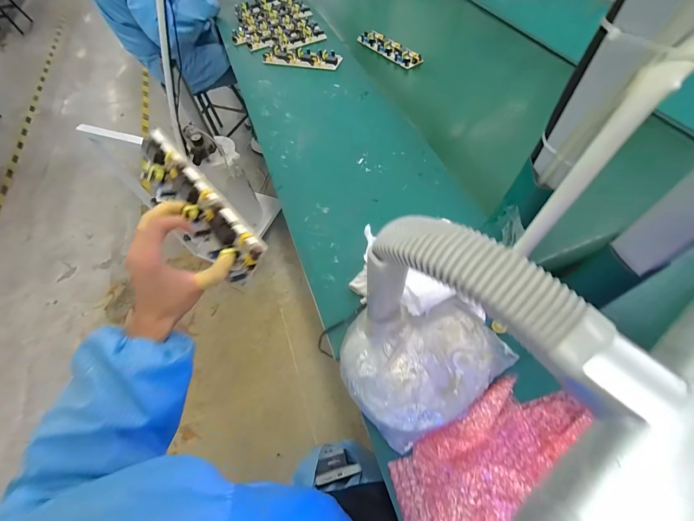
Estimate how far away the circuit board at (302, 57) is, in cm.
92.3
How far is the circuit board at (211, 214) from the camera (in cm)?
38.8
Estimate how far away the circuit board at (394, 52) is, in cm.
92.7
